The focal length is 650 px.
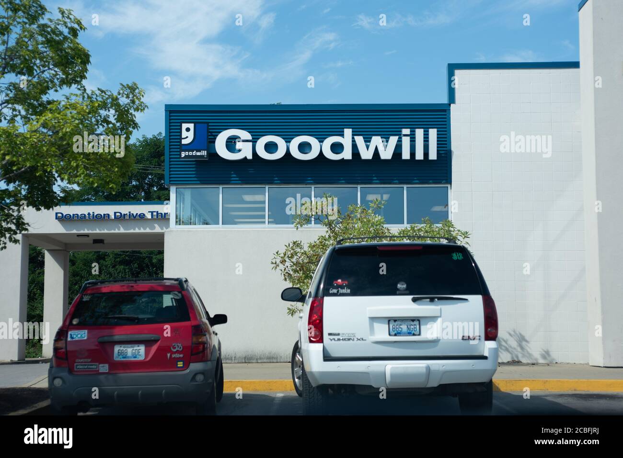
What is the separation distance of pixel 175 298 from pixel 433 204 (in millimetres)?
10542

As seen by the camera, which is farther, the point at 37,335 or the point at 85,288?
the point at 37,335

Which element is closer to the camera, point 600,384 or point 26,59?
point 26,59

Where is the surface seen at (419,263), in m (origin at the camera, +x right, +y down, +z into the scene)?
(1.08, 0.34, 6.44)

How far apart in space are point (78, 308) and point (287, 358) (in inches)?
378

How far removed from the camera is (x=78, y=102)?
377 inches

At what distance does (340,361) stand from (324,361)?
0.15 metres

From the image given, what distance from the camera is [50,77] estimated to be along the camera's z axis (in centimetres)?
1017

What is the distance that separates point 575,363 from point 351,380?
1168cm

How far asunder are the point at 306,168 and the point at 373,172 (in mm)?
1739

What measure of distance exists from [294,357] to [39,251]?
48127 millimetres

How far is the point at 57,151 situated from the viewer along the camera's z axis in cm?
912

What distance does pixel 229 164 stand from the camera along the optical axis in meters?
17.0

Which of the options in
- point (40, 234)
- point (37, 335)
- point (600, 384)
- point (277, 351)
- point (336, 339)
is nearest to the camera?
point (336, 339)

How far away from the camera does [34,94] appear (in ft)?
32.1

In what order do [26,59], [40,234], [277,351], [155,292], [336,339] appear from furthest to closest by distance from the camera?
[40,234] > [277,351] > [26,59] > [155,292] > [336,339]

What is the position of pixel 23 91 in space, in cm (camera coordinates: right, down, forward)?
(-435, -209, 977)

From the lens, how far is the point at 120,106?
34.4ft

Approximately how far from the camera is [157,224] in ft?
70.3

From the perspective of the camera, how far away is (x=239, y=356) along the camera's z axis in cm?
1633

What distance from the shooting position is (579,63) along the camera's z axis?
16641 mm

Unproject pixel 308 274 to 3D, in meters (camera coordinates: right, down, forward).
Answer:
(-0.05, 0.93, 13.00)

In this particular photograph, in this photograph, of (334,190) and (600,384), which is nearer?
(600,384)
